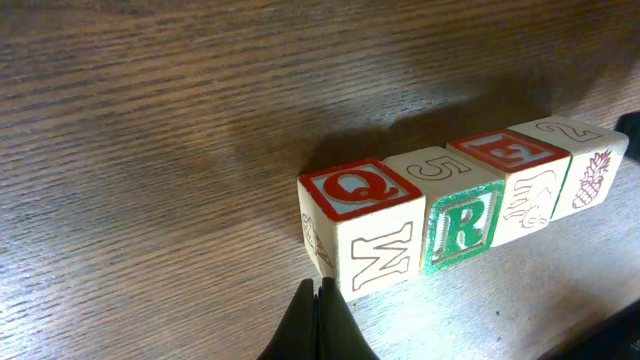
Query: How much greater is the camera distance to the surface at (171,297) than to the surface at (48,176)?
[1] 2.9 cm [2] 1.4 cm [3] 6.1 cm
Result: [1] 2.9 cm
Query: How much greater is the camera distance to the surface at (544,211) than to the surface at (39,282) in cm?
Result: 2.6 cm
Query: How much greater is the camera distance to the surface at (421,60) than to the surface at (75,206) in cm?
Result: 2.1 cm
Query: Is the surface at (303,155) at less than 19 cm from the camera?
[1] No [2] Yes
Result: [2] Yes
